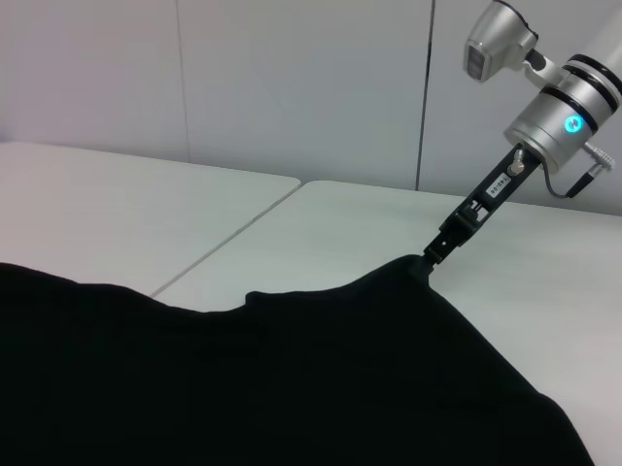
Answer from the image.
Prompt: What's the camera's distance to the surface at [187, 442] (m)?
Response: 0.371 meters

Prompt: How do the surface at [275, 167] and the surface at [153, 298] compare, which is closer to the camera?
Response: The surface at [153, 298]

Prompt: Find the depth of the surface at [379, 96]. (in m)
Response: 0.808 meters

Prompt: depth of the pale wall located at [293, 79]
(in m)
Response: 0.841 meters

